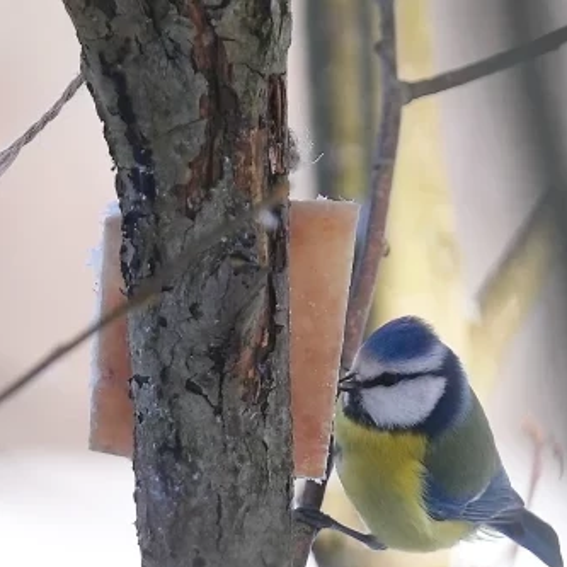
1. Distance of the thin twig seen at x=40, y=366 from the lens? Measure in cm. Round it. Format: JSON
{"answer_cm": 45}
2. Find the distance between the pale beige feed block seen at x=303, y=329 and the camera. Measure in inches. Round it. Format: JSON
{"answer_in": 24}
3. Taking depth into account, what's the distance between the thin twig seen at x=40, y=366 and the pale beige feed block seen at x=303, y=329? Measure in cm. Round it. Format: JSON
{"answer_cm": 19}
